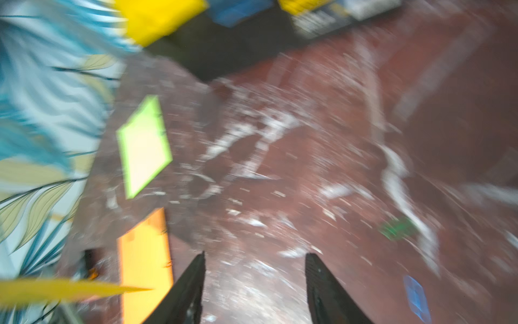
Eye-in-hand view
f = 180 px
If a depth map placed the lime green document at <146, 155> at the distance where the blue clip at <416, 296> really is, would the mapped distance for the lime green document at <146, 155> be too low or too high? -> Too low.
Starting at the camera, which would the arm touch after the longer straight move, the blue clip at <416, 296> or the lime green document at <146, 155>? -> The lime green document.
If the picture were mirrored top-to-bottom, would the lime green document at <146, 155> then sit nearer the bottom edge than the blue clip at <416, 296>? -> Yes.
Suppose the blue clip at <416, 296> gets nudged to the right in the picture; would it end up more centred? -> No.
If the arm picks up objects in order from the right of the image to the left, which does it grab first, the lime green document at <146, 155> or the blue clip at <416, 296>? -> The blue clip.
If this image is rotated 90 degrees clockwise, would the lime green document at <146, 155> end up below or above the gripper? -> Above.
